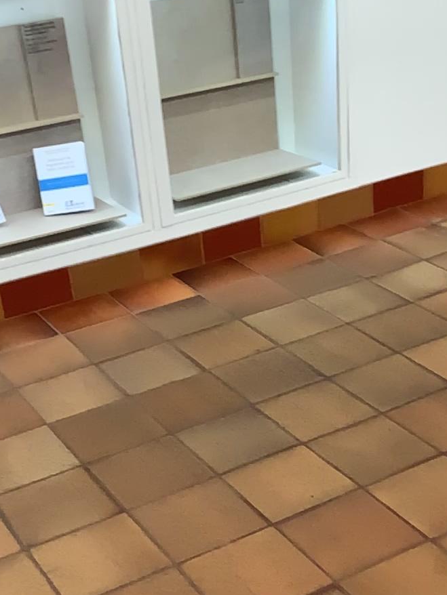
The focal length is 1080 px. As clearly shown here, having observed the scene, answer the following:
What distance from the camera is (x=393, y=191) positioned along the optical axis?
4.28 metres

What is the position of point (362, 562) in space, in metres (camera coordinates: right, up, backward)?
(0.29, -0.56, -2.24)

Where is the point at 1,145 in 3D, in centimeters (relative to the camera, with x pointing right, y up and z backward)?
(-75, 51, -374)

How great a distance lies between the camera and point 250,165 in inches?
167

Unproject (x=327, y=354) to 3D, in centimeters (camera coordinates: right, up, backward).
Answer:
(30, -16, -316)

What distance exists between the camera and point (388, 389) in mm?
2930

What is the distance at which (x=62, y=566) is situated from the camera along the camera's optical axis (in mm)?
2316

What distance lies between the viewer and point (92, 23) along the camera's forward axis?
3.51m

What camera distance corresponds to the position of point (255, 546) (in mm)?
2324

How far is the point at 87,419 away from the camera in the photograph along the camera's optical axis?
2913 mm

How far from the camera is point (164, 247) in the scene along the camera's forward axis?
3.89m

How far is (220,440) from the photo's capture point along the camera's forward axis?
276cm
